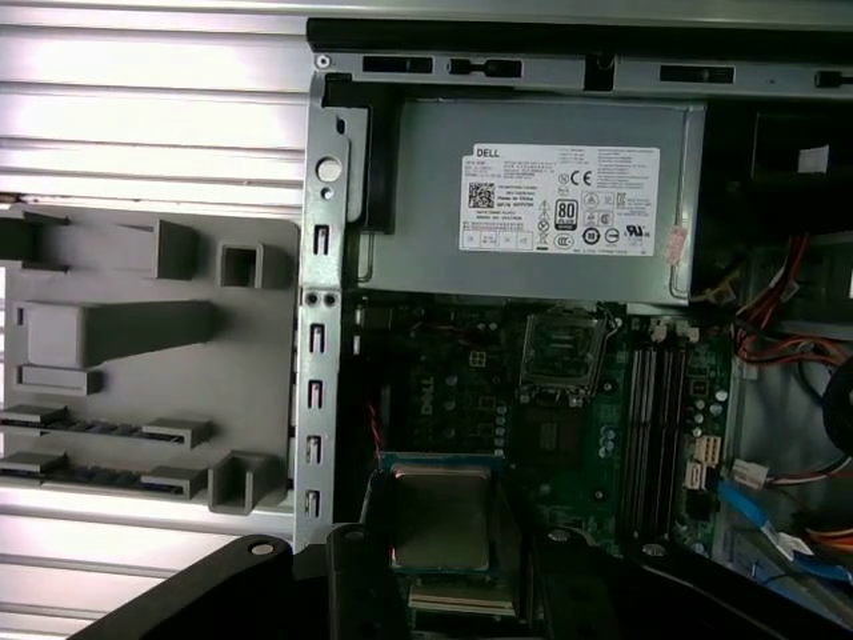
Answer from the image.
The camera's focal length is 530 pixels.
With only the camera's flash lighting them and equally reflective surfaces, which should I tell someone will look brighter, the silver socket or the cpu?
the cpu
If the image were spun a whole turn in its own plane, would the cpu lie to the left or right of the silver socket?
left
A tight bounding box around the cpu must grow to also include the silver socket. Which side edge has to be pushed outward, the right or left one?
right
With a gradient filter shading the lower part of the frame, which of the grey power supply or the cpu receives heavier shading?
the cpu
